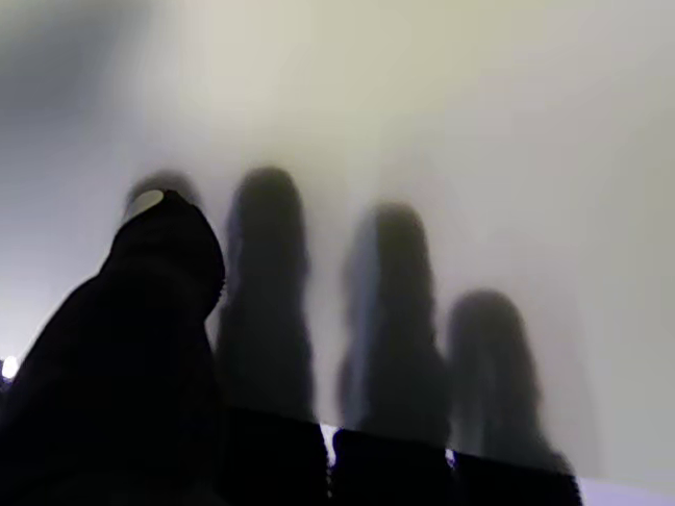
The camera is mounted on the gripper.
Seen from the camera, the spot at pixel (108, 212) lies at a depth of 4.6 inches.
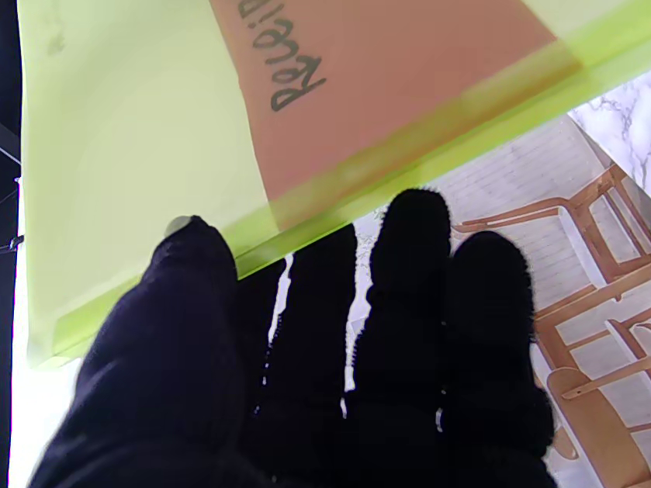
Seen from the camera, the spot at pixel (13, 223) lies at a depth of 116.2 inches.
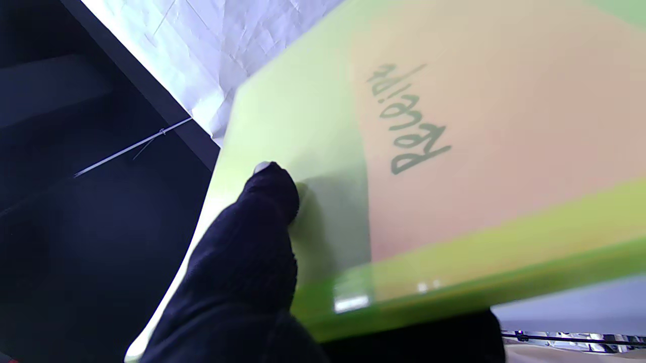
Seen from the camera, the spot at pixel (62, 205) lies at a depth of 69.0 inches.
